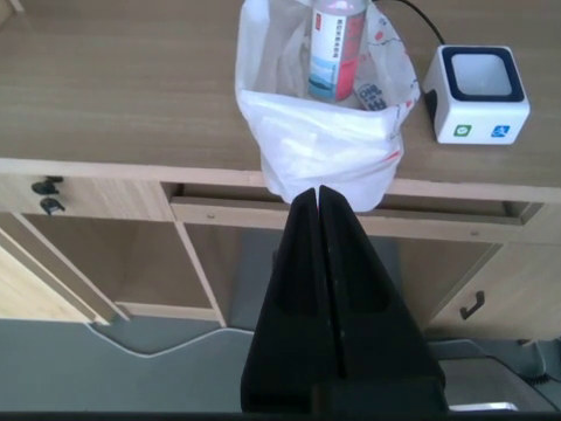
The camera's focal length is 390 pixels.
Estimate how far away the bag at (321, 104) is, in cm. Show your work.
Actual size ≈ 17.2 cm
Opposite edges: (237, 100), (409, 110)
Size in pixels = √((409 − 237)² + (110 − 100)²) = 172 px
Depth = focal length × actual size / size in pixels = 390 × 17.2 / 172 = 39.0 cm
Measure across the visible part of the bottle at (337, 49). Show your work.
Actual size ≈ 5.0 cm
Opposite edges: (311, 47), (357, 51)
Size in pixels = √((357 − 311)² + (51 − 47)²) = 46 px
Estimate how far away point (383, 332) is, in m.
0.070
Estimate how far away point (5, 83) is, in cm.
55.4
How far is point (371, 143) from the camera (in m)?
0.369
